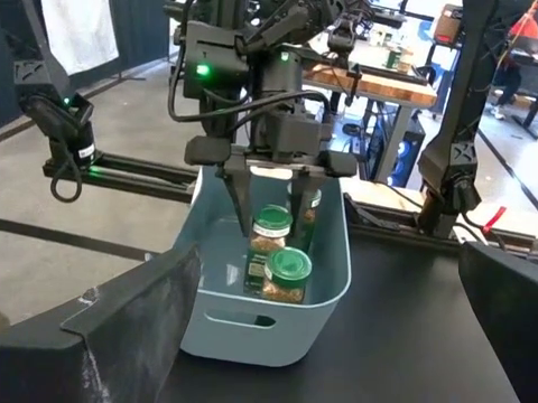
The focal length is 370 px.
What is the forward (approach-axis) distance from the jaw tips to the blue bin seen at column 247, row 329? Around 16.4 centimeters to go.
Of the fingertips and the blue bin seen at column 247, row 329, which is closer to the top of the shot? The fingertips are closer to the top edge than the blue bin seen at column 247, row 329.
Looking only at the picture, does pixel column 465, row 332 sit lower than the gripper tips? Yes.
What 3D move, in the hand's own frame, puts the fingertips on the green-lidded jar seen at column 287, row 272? It's 2.7 centimeters left, 12.9 centimeters down and 19.9 centimeters forward.
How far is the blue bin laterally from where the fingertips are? About 6.2 centimeters left, I think.
